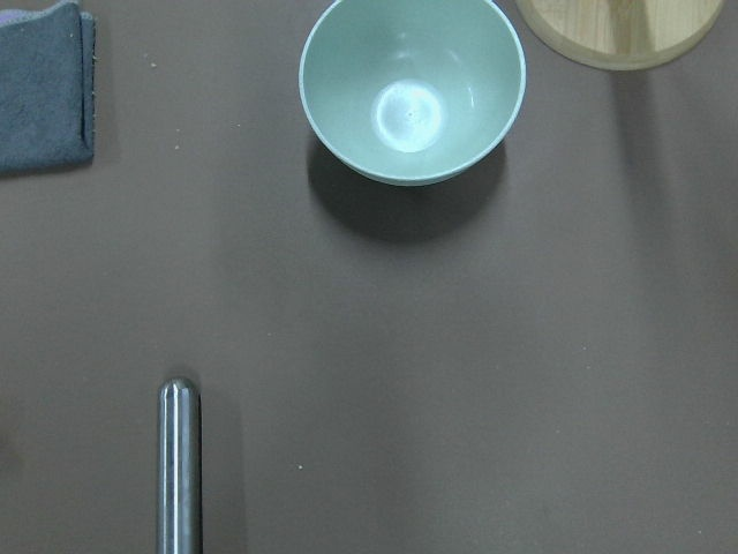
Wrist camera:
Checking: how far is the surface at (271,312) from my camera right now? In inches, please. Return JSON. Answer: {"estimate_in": 13.8}
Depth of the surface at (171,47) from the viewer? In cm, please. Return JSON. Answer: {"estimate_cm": 39.0}
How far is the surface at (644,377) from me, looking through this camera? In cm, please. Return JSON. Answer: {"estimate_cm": 33.0}
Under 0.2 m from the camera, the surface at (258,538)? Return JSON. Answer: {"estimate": false}
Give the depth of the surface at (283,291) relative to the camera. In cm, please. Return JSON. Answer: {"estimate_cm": 35.3}
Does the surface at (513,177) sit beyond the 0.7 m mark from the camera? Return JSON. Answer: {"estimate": false}
